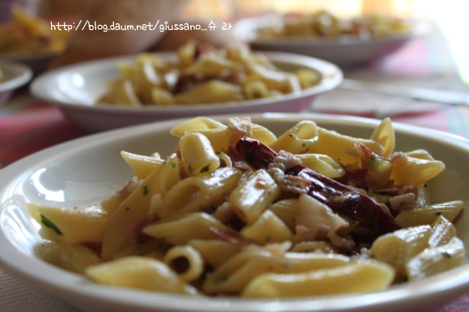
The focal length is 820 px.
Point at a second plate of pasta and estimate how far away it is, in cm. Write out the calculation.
Pixel: (193, 102)
Edges: (35, 94), (341, 78)
Apparent size = sqrt((341 - 35)^2 + (94 - 78)^2) = 306 px
Real size ≈ 20.5 cm
Distance = focal length * real size / apparent size = 820 * 20.5 / 306 = 54.9 cm
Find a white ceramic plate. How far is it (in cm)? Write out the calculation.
Pixel: (103, 118)
Edges: (33, 94), (341, 79)
Apparent size = sqrt((341 - 33)^2 + (94 - 79)^2) = 308 px
Real size ≈ 19.2 cm
Distance = focal length * real size / apparent size = 820 * 19.2 / 308 = 51.1 cm
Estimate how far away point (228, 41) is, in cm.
68.9
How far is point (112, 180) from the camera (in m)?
0.41
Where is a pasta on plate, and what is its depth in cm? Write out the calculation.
Pixel: (261, 214)
Edges: (41, 227), (462, 204)
Apparent size = sqrt((462 - 41)^2 + (227 - 204)^2) = 422 px
Real size ≈ 17.9 cm
Distance = focal length * real size / apparent size = 820 * 17.9 / 422 = 34.8 cm
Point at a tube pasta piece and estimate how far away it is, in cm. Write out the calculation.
Pixel: (322, 281)
Edges: (242, 291), (393, 275)
Apparent size = sqrt((393 - 242)^2 + (291 - 275)^2) = 152 px
Real size ≈ 5.7 cm
Distance = focal length * real size / apparent size = 820 * 5.7 / 152 = 30.8 cm
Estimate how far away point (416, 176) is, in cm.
38.3
